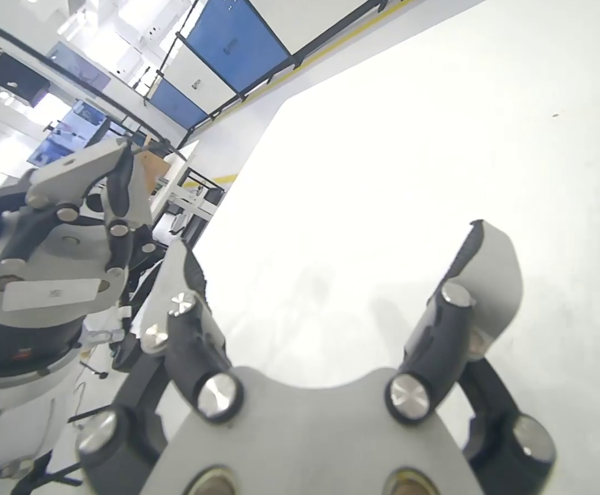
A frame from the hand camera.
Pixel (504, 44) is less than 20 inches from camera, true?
yes

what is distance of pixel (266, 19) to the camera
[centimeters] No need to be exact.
about 232 centimeters

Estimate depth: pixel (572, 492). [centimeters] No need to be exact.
about 11 centimeters

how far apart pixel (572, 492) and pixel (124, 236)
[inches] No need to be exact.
about 10 inches

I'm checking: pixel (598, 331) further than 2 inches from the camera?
yes

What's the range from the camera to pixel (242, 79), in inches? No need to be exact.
about 125 inches

